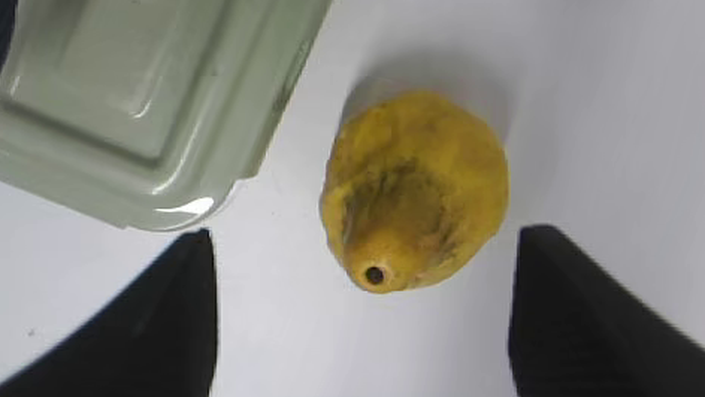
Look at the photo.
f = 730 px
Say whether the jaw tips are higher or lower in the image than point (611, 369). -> higher
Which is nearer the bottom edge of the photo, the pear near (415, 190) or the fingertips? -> the fingertips
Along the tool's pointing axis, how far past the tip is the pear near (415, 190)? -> 4.0 inches
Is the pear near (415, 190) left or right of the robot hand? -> right
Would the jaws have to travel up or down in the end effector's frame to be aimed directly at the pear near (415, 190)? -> down
